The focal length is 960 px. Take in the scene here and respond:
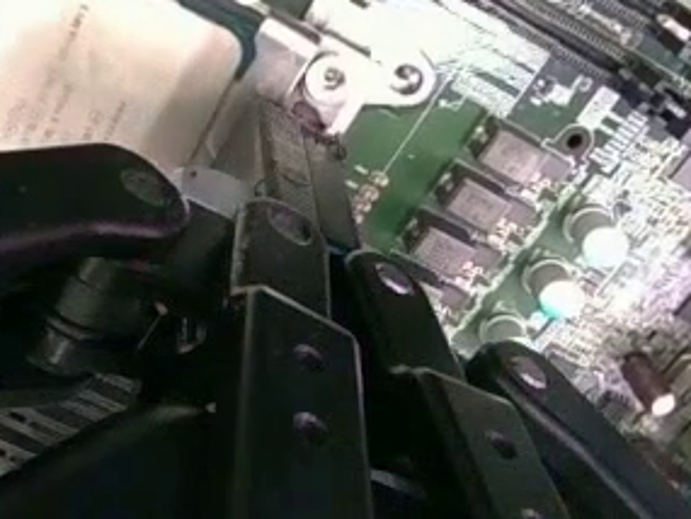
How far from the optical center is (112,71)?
152mm

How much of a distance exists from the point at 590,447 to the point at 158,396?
0.051m

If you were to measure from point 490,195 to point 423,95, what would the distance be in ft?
0.069

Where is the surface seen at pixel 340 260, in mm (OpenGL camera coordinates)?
(-1, 0, -136)

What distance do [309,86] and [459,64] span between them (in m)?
0.027

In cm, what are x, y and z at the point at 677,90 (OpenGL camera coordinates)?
(5.2, 2.7, -15.8)

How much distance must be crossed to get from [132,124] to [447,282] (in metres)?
0.065

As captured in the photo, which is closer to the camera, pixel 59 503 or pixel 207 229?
pixel 59 503

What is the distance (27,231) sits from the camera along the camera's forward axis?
95 mm

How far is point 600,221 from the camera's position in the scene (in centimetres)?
17.7

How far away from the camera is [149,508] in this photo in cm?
7.8

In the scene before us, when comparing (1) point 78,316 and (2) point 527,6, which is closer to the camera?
(1) point 78,316

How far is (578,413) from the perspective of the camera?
0.124 meters

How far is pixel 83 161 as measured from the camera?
0.364ft

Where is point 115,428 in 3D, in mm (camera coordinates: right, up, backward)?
(-20, -15, -84)

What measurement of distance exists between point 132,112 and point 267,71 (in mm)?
24

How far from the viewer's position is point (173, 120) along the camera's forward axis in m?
0.157

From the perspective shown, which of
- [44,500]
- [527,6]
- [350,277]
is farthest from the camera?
[527,6]

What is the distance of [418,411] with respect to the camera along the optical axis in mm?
106

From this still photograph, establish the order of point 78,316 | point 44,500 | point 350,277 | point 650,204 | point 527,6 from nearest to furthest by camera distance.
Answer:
point 44,500
point 78,316
point 350,277
point 527,6
point 650,204

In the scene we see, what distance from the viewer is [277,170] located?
14.7cm

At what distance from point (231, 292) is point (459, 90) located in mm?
76
